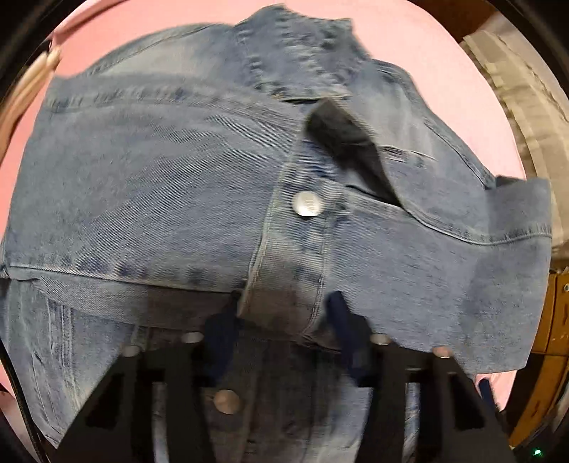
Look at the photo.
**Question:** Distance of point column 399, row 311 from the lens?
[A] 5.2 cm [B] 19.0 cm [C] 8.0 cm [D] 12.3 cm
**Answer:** D

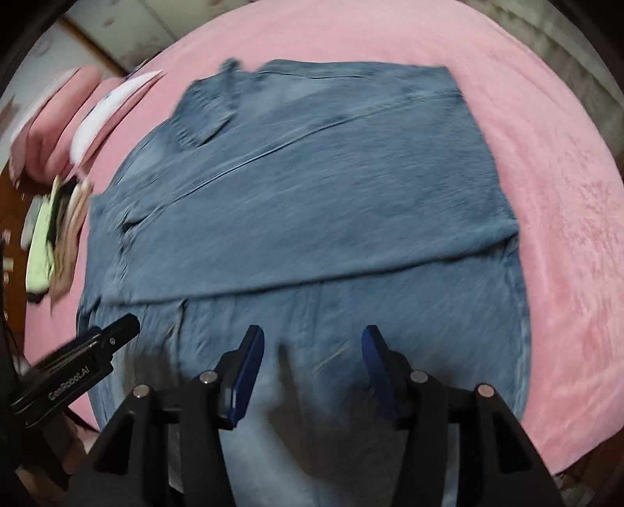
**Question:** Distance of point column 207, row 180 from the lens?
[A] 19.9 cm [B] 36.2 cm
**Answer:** A

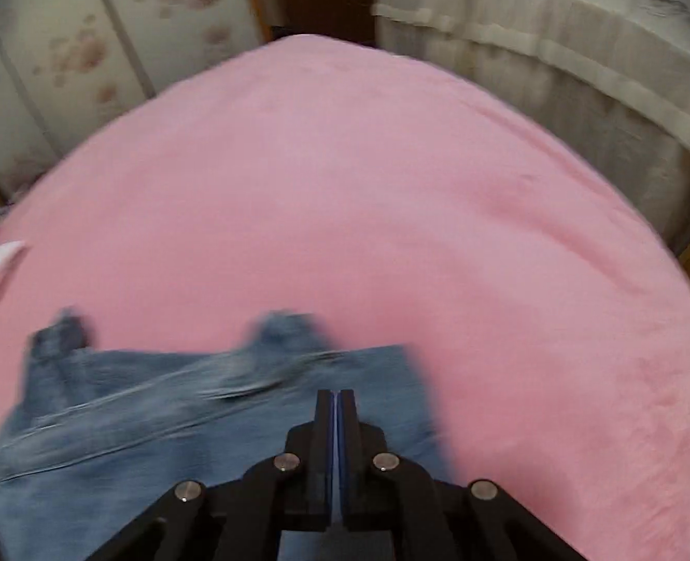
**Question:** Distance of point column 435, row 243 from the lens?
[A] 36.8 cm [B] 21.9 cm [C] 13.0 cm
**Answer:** B

